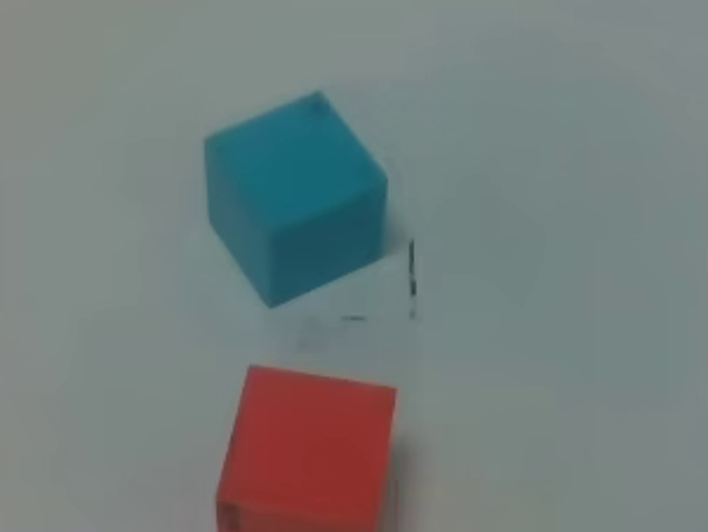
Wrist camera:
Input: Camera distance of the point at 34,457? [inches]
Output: Approx. 16.1 in.
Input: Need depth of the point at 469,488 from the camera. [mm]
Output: Approx. 410 mm.
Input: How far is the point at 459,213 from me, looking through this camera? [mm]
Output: Approx. 473 mm.
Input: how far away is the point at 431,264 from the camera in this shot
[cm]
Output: Approx. 45.9 cm.
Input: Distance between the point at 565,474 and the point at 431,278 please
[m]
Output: Approx. 0.079 m.
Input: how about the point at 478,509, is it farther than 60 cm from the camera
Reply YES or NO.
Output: NO.
